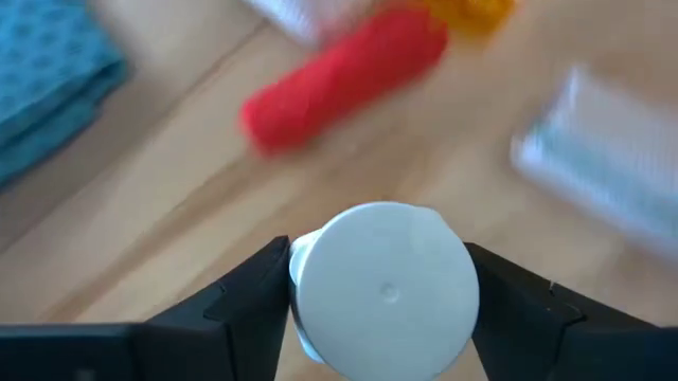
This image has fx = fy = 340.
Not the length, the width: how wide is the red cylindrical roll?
roughly 3.7 centimeters
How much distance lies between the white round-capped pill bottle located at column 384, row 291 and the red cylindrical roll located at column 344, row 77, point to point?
About 12.8 centimeters.
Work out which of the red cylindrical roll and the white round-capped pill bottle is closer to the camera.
Going with the white round-capped pill bottle.
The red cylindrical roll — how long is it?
That's around 11.9 centimeters.
